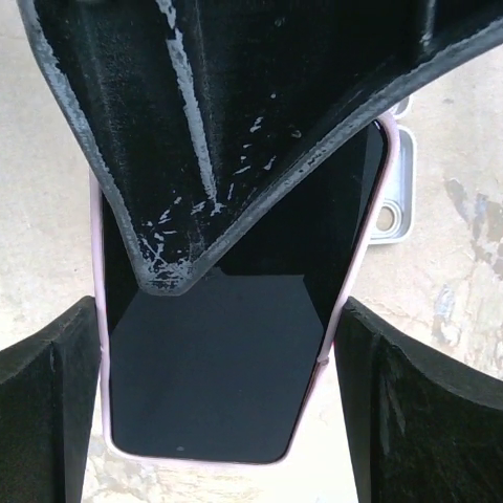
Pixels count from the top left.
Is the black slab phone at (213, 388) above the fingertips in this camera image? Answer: no
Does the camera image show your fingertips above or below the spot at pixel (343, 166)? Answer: below
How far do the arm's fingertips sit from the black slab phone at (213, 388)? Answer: 2.9 centimeters
